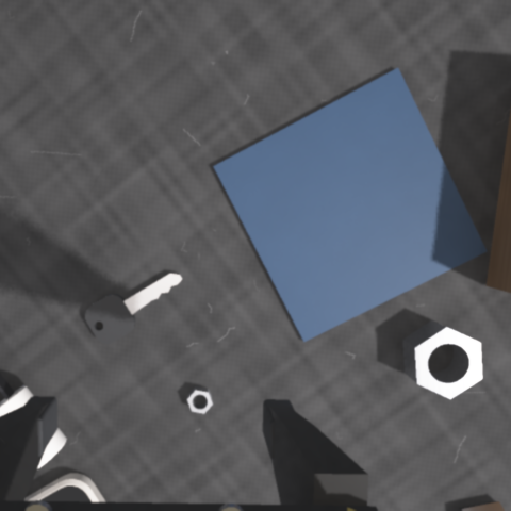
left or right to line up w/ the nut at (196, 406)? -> Pretty sure it's right.
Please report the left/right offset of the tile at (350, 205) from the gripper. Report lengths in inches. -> Best guess: 3.0 in to the right.
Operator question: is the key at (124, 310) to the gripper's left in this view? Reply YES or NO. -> YES.
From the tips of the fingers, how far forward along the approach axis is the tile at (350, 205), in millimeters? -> 60 mm ahead.
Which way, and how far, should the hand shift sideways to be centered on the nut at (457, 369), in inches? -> 4.7 in to the right, roughly.
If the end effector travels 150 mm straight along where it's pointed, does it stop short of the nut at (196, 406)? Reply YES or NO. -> NO.
